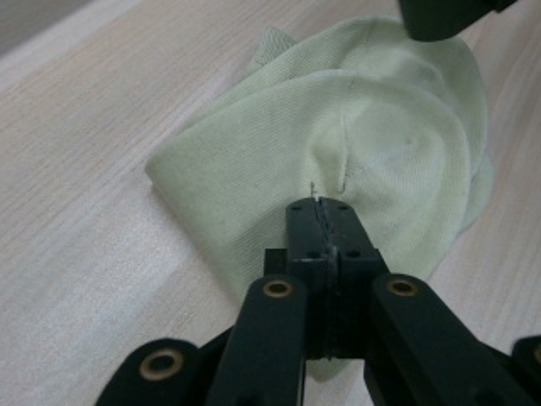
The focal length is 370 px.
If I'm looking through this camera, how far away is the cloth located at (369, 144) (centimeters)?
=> 11.5 cm.
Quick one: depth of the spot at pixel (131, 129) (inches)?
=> 5.0 in.
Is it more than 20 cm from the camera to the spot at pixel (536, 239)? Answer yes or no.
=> No.
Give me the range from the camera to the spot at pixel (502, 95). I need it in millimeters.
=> 164 mm.
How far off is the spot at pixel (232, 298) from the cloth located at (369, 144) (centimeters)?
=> 6.3 cm.
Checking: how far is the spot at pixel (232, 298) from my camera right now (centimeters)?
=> 10.4 cm.
